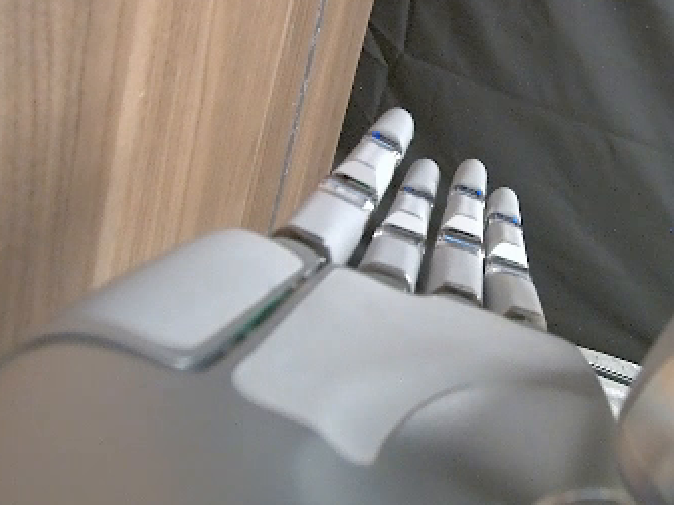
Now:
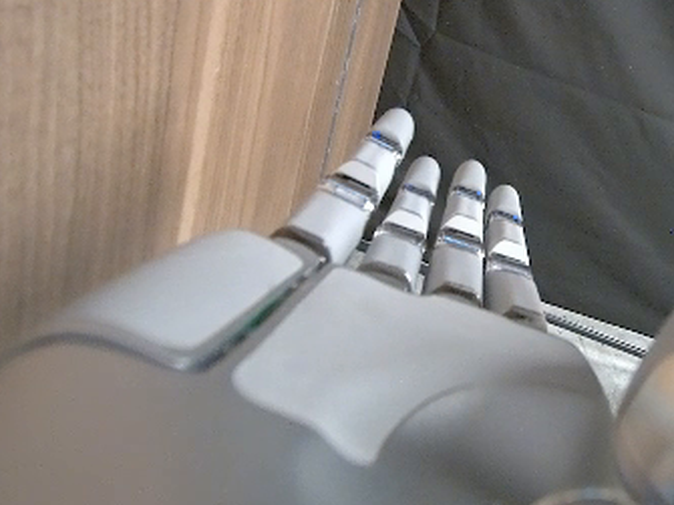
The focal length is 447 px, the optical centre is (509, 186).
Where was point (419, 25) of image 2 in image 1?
[387, 45]
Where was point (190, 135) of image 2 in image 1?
[107, 163]
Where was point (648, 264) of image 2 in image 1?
[619, 286]
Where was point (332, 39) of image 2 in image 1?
[286, 60]
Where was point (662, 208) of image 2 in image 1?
[632, 229]
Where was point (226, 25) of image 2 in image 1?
[152, 47]
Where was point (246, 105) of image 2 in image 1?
[179, 130]
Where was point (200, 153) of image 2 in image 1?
[121, 182]
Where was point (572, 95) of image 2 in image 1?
[541, 117]
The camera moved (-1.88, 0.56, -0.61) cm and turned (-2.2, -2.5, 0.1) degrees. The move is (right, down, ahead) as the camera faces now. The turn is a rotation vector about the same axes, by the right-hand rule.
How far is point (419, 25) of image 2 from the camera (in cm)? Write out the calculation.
Match in image 1: (387, 45)
Lens distortion: small, but non-square pixels can throw off triangulation
Estimated depth ≈ 71.7 cm
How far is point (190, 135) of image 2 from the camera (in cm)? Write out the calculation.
Match in image 1: (107, 163)
Lens distortion: small
Corrected for the turn = (107, 163) rotated by (2.2, 2.5, -0.1) degrees = (140, 148)
Parallax in x = 140 - 190 = -50 px
Pixels from centre = 140 - 509 = -369 px
Depth = (focal length × move right - pixels from centre × move ahead) / parallax = (447 × (-1.88) - (-369) × (-0.61)) / (-50) = (-840.36 - 225.09) / (-50) = -1065.45 / (-50) = 21.3 cm
